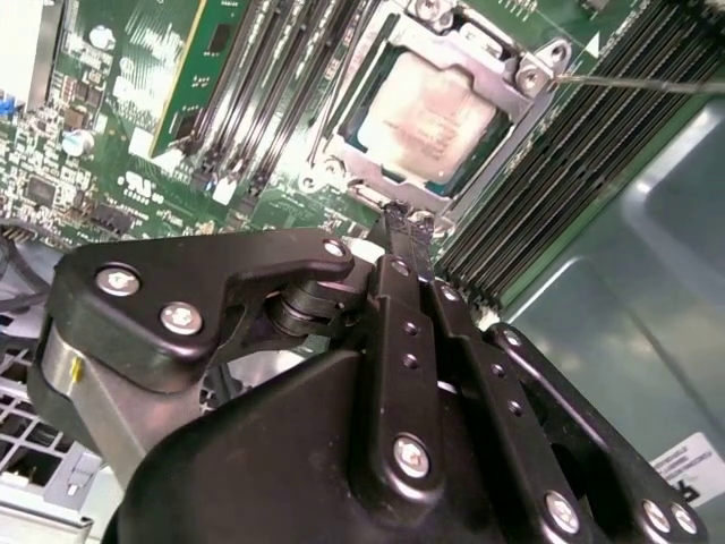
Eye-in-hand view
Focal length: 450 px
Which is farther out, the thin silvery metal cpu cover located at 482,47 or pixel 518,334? thin silvery metal cpu cover located at 482,47
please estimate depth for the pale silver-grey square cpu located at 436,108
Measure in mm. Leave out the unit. 171
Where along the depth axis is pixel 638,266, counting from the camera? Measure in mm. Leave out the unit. 173
